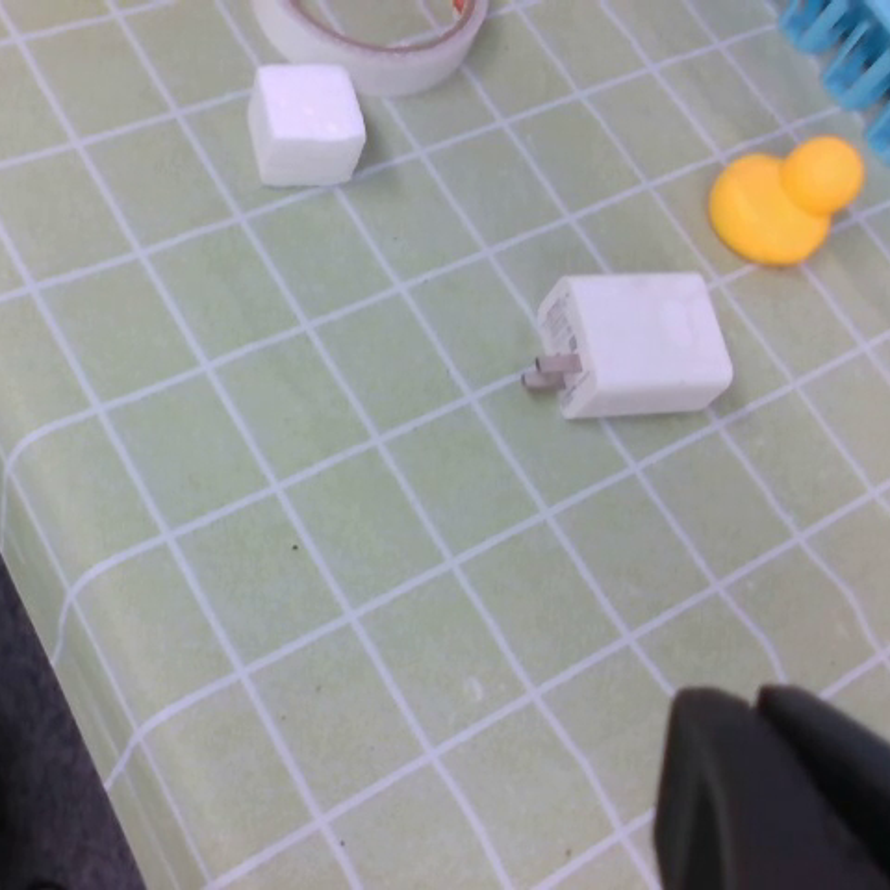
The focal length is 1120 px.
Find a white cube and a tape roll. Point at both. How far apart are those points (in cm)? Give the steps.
White cube: pixel (306, 121), depth ≈ 38.1 cm
Tape roll: pixel (381, 69), depth ≈ 41.6 cm
Offset across the image ≈ 4.1 cm
Depth offset = 41.6 − 38.1 = 3.5 cm
Total distance = √(offset across the image² + depth offset²) = √(4.1² + 3.5²) = 5.4 cm
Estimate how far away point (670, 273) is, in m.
0.39
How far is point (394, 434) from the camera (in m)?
0.37
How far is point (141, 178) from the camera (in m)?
0.39
